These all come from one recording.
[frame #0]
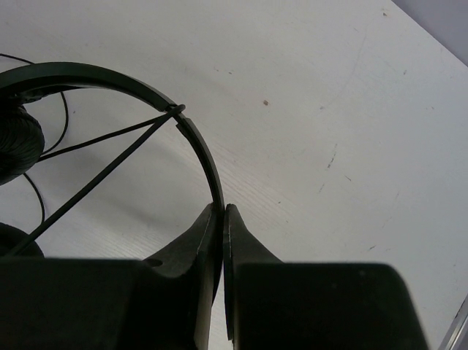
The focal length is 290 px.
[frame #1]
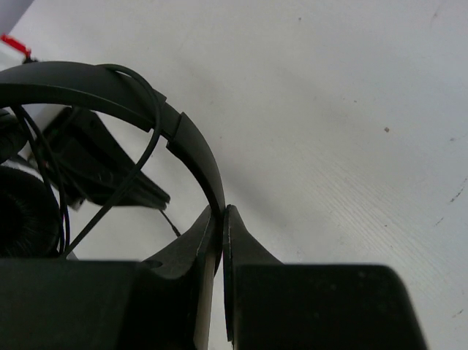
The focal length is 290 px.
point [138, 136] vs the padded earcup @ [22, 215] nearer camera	The padded earcup @ [22, 215].
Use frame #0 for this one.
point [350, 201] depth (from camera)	14.6 in.
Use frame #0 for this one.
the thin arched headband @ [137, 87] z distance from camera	4.8 in.
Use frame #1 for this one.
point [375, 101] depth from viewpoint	14.9 in.
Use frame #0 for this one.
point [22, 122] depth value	5.5 in.
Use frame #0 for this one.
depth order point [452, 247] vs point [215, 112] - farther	Point [452, 247].
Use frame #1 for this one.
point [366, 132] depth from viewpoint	14.9 in.
